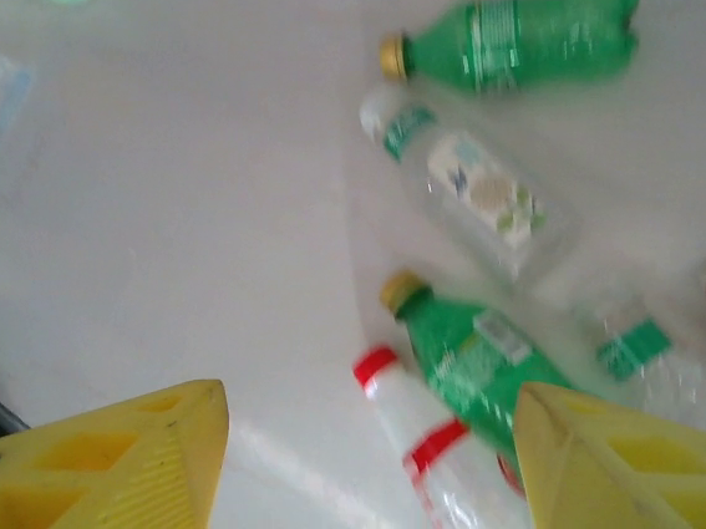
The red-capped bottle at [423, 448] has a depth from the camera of 267mm.
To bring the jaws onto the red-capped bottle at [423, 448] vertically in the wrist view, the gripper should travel 155mm down.
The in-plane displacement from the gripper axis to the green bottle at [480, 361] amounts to 58mm right and 104mm down.
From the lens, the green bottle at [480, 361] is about 256mm away.
